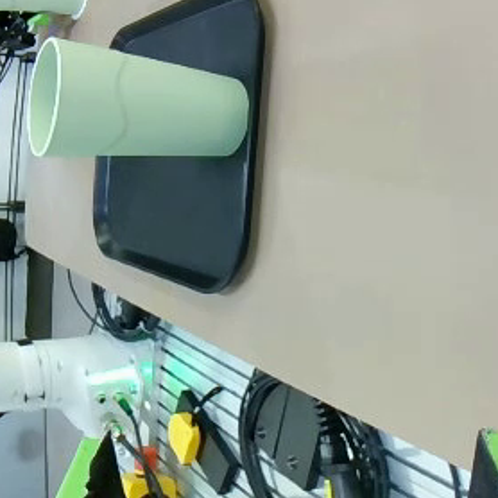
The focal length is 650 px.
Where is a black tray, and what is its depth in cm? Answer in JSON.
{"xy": [172, 214], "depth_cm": 61.4}
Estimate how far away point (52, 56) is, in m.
0.443
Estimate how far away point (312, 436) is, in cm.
65.6
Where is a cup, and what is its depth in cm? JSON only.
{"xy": [101, 101], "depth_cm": 42.1}
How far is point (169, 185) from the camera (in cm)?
62.2
